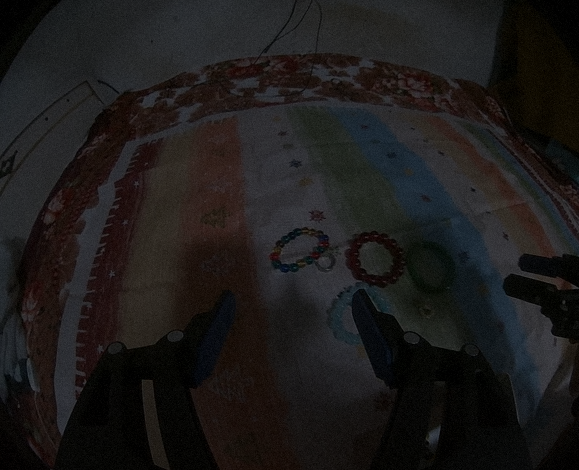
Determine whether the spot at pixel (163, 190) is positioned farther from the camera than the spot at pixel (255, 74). No.
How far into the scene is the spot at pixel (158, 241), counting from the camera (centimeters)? 26.2 cm.
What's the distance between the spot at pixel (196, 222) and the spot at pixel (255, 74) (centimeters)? 66.5 cm.
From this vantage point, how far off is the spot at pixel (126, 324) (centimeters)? 19.2 cm.
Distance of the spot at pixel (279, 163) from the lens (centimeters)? 35.2 cm.
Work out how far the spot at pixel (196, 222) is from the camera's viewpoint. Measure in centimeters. 28.0 cm.
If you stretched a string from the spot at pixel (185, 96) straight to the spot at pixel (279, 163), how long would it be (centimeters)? 50.0 cm.
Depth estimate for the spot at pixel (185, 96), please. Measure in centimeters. 54.3 cm.
